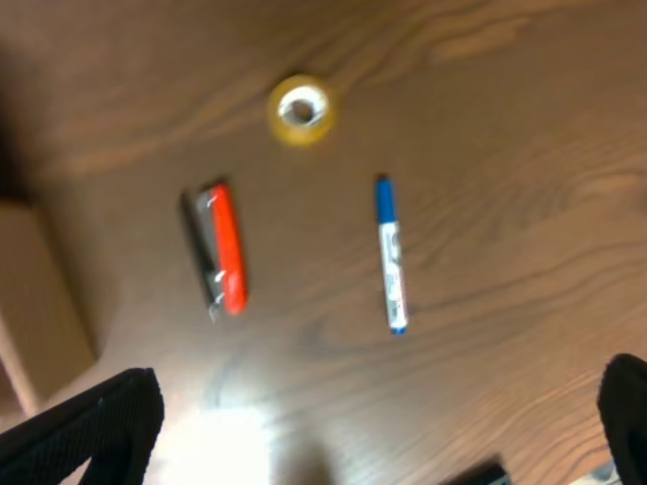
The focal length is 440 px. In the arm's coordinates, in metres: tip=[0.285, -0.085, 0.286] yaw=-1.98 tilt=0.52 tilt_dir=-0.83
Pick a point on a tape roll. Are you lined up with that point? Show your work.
Tape roll: at (301, 108)
Going straight down, the gripper lands at: (292, 292)
Gap right in the image: about 0.005 m
Gap up in the image: about 0.162 m
Image right, in the arm's axes = (cos(yaw), sin(yaw)) = (cos(-1.98), sin(-1.98)) = (-0.398, -0.917)
Image up, in the arm's axes = (-sin(yaw), cos(yaw)) = (0.917, -0.398)
Move = gap right * image right + gap up * image up = 0.005 * (-0.398, -0.917) + 0.162 * (0.917, -0.398) = (0.147, -0.069) m
Target = tip + move = (0.285, -0.085) + (0.147, -0.069) = (0.432, -0.154) m
Length of the move = sqrt(0.147^2 + (-0.069)^2) = 0.162 m
Lined up (within 0.02 m)? 0.162 >= 0.02, so no
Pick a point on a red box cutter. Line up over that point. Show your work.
Red box cutter: at (212, 222)
Going straight down, the gripper lands at: (292, 292)
Gap right in the image: about -0.068 m
Gap up in the image: about 0.060 m
Image right, in the arm's axes = (cos(yaw), sin(yaw)) = (cos(-1.98), sin(-1.98)) = (-0.398, -0.917)
Image up, in the arm's axes = (-sin(yaw), cos(yaw)) = (0.917, -0.398)
Move = gap right * image right + gap up * image up = -0.068 * (-0.398, -0.917) + 0.060 * (0.917, -0.398) = (0.082, 0.038) m
Target = tip + move = (0.285, -0.085) + (0.082, 0.038) = (0.367, -0.047) m
Length of the move = sqrt(0.082^2 + 0.038^2) = 0.090 m
Lined up to begin with (within 0.02 m)? 0.090 >= 0.02, so no
